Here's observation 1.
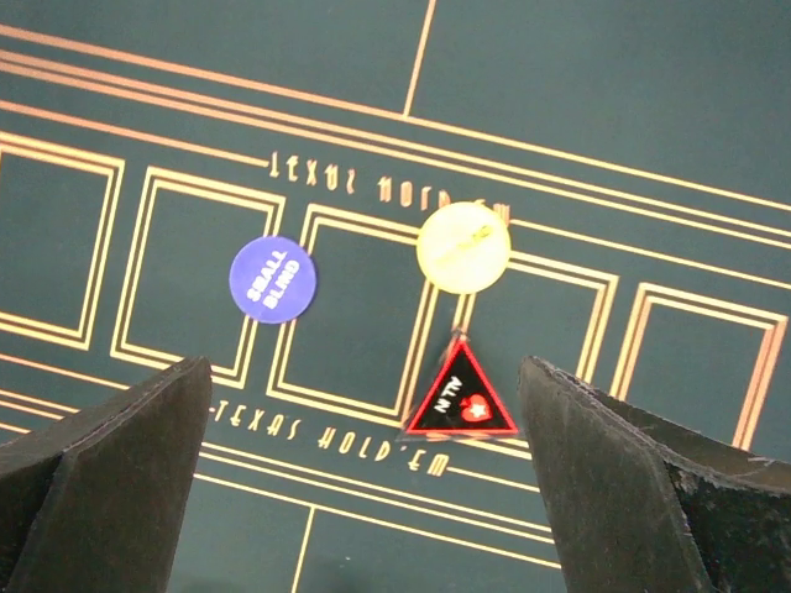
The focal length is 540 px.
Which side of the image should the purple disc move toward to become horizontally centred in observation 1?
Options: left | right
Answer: right
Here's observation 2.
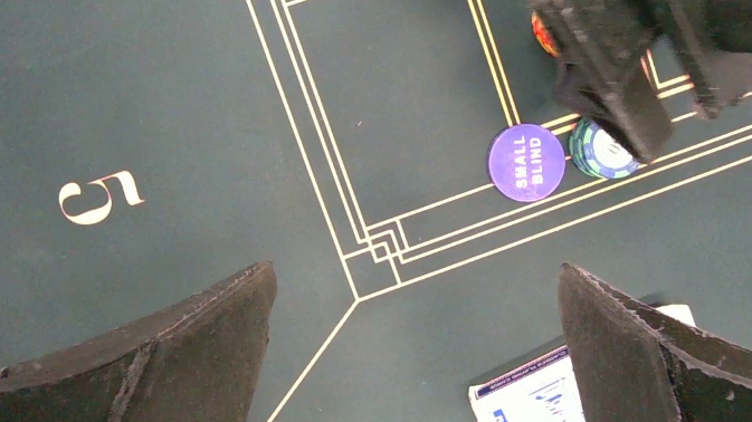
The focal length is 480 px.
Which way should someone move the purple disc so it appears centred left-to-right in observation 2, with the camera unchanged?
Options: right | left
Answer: left
